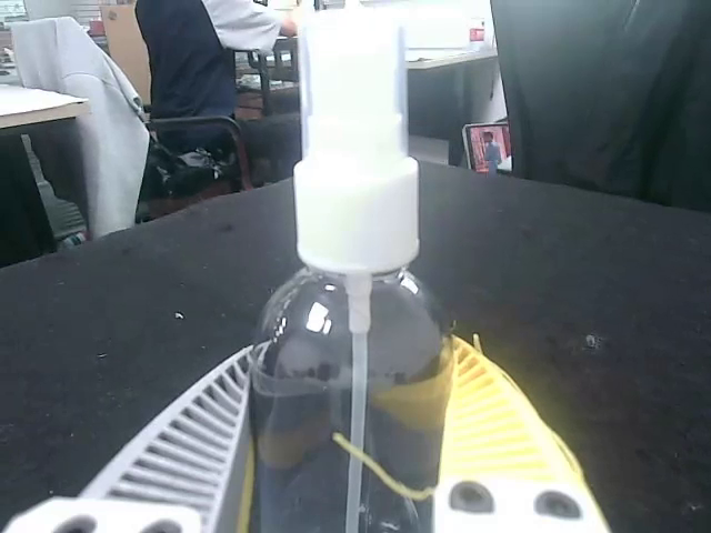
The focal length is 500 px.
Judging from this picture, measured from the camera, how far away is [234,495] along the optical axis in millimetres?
90

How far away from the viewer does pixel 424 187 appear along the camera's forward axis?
0.450 m

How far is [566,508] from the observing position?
75 mm

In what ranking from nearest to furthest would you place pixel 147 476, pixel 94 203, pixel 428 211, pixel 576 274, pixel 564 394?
pixel 147 476 → pixel 564 394 → pixel 576 274 → pixel 428 211 → pixel 94 203

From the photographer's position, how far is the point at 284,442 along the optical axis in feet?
0.321

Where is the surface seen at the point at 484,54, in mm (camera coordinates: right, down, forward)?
(574, -820, 2025)

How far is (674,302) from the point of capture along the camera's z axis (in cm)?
26.6

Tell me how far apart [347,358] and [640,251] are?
293mm

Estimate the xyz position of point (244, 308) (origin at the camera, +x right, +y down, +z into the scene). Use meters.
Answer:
(-0.055, 0.027, 0.288)

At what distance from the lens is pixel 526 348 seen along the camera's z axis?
241 millimetres

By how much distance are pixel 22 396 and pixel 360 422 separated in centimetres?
20.1

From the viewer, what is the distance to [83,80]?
1.251 metres

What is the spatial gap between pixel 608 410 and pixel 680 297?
110 millimetres

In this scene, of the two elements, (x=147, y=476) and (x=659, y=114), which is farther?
(x=659, y=114)

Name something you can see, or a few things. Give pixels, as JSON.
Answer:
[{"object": "bottle", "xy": [349, 321]}]

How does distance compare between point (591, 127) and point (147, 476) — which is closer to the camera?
point (147, 476)

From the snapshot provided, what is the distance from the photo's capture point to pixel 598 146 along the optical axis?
0.462m

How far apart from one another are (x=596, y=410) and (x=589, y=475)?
0.034m
